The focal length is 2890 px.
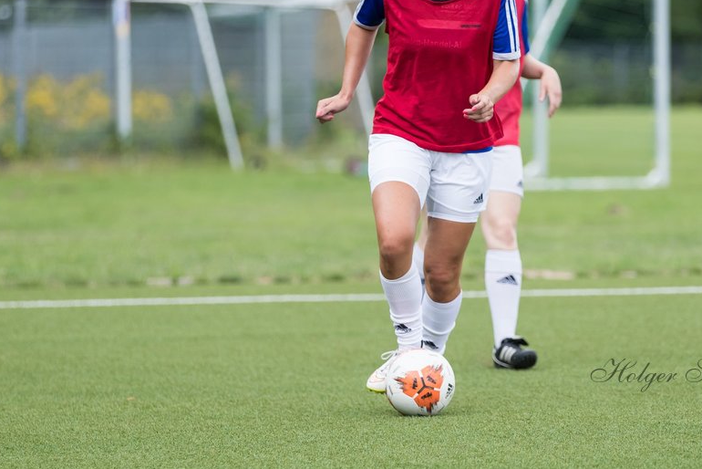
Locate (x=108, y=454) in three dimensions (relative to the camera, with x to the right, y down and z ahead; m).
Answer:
(-0.89, 0.80, 10.59)

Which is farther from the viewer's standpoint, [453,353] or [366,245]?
[366,245]

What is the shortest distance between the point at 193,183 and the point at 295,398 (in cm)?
2855

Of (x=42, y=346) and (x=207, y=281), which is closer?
(x=42, y=346)

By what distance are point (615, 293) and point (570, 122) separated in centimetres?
5042

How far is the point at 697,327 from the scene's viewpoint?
661 inches

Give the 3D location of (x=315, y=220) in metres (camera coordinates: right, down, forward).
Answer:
(-0.38, -0.15, 31.13)

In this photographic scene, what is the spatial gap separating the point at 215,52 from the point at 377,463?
1564 inches

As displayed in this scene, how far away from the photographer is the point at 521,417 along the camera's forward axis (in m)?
11.6

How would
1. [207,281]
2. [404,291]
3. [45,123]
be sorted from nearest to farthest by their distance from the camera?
[404,291] → [207,281] → [45,123]

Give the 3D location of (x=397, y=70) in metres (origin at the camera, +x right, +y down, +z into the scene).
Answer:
(0.19, -0.68, 12.04)

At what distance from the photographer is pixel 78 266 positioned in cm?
2334

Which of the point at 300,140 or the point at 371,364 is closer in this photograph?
the point at 371,364

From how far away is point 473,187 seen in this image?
12276 mm

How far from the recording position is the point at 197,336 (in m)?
16.8

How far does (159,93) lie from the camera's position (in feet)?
160

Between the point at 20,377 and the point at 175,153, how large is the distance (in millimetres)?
34236

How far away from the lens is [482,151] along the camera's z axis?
12327 mm

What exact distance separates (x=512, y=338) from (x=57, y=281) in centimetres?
843

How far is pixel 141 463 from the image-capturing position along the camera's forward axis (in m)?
10.3

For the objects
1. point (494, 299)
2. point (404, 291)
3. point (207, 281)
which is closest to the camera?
point (404, 291)

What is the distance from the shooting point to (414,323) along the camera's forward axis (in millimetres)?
12454

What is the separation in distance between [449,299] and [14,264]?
11.4 metres
